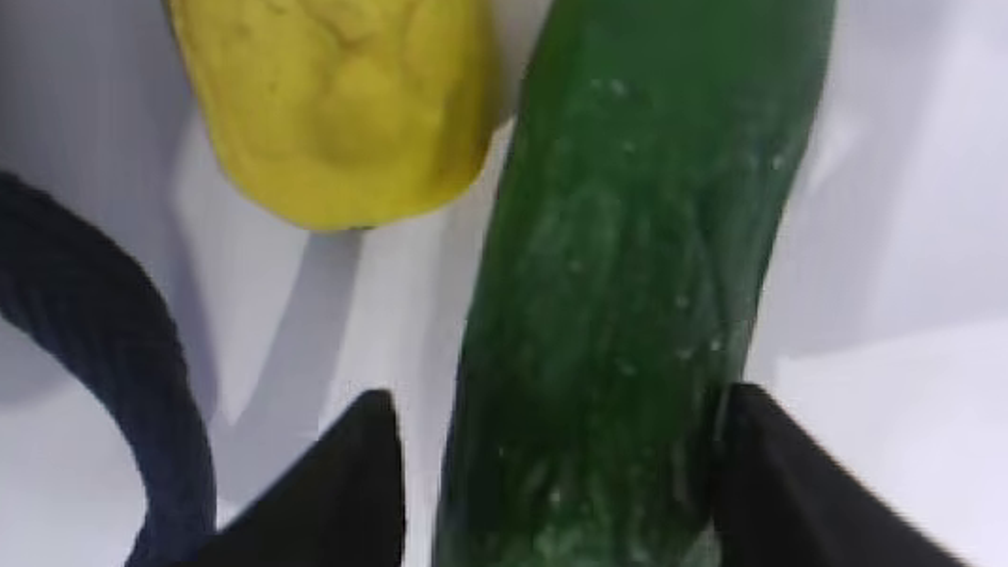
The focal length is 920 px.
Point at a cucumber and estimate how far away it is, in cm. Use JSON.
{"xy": [654, 213], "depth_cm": 9.9}
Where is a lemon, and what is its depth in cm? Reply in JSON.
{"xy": [313, 17], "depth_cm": 11.3}
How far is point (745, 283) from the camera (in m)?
0.108
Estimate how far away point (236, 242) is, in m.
0.175
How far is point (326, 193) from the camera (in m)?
0.120
